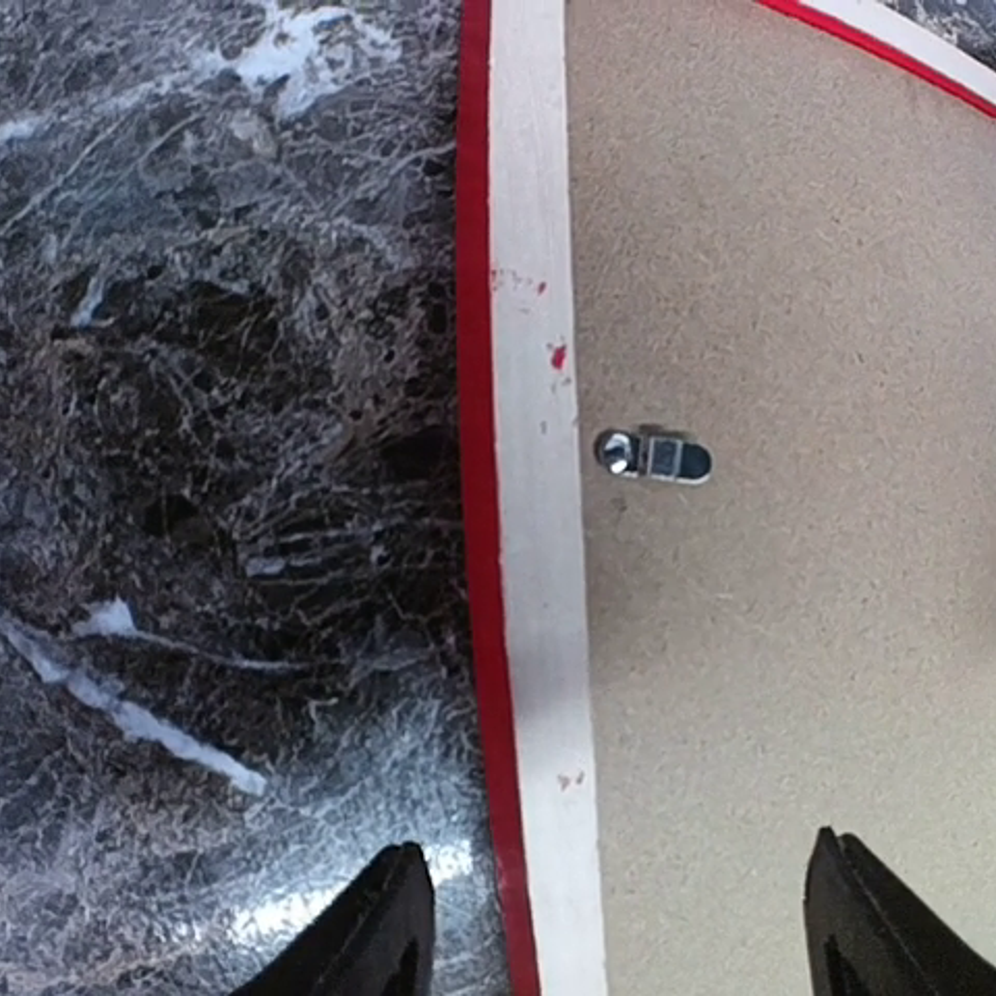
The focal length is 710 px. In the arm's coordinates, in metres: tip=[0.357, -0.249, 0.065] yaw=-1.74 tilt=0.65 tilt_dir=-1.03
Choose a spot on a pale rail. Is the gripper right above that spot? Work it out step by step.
Pale rail: at (530, 416)
Going straight down, the gripper lands at: (532, 800)
Offset right in the picture ≈ 0.002 m
Offset up in the picture ≈ 0.068 m
Picture right, in the arm's axes = (cos(yaw), sin(yaw)) = (cos(-1.74), sin(-1.74)) = (-0.168, -0.986)
Picture up, in the arm's axes = (-sin(yaw), cos(yaw)) = (0.986, -0.168)
Move = offset right * picture right + offset up * picture up = 0.002 * (-0.168, -0.986) + 0.068 * (0.986, -0.168) = (0.067, -0.013) m
Target = tip + move = (0.357, -0.249) + (0.067, -0.013) = (0.424, -0.262) m
Distance to move = sqrt(0.067^2 + (-0.013)^2) = 0.068 m
Lined up (within 0.02 m)? 0.068 >= 0.02, so no
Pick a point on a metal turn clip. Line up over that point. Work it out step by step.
Metal turn clip: at (658, 455)
Going straight down, the gripper lands at: (532, 800)
Offset right in the picture ≈ 0.031 m
Offset up in the picture ≈ 0.062 m
Picture right, in the arm's axes = (cos(yaw), sin(yaw)) = (cos(-1.74), sin(-1.74)) = (-0.168, -0.986)
Picture up, in the arm's axes = (-sin(yaw), cos(yaw)) = (0.986, -0.168)
Move = offset right * picture right + offset up * picture up = 0.031 * (-0.168, -0.986) + 0.062 * (0.986, -0.168) = (0.056, -0.041) m
Target = tip + move = (0.357, -0.249) + (0.056, -0.041) = (0.413, -0.290) m
Distance to move = sqrt(0.056^2 + (-0.041)^2) = 0.069 m
Lined up before the move (within 0.02 m)? 0.069 >= 0.02, so no
